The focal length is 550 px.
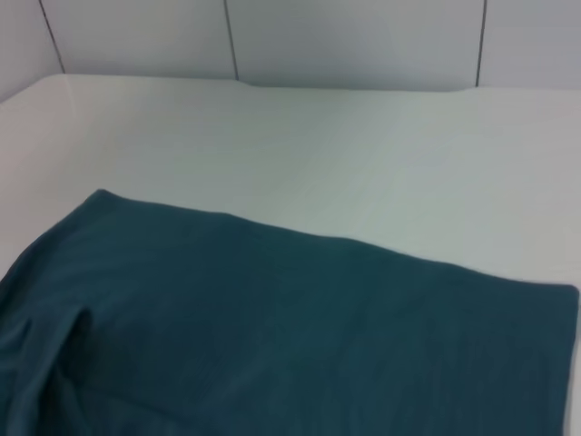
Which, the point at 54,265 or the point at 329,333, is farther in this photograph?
the point at 54,265

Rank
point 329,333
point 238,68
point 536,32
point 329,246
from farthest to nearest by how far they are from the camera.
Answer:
1. point 238,68
2. point 536,32
3. point 329,246
4. point 329,333

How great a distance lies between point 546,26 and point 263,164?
41.2 cm

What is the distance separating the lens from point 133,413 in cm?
40.8

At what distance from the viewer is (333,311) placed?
47.2 cm

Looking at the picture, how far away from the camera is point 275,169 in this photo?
0.684 metres

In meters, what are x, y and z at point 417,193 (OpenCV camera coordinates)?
(0.134, -0.029, 0.607)

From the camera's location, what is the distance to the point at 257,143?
0.747 metres

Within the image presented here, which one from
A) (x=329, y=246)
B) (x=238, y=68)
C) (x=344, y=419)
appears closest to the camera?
(x=344, y=419)

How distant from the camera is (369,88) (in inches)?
33.68

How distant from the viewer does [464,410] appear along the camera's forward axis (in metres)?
0.381

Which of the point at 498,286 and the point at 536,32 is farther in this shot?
the point at 536,32

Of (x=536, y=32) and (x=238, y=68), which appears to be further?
(x=238, y=68)

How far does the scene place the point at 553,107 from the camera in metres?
0.737

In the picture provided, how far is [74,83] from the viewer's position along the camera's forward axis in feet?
3.334

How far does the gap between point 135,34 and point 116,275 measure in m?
0.578

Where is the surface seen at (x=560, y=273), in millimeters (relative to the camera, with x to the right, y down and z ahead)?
(230, 47, 481)

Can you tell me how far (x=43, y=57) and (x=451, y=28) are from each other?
74.2 cm

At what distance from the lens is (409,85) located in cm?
83.2

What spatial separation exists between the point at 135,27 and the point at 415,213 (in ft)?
2.108

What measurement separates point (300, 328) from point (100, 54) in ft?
2.553

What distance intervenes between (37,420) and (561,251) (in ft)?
1.507

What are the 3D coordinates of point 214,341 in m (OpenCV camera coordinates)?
(-0.067, 0.102, 0.457)
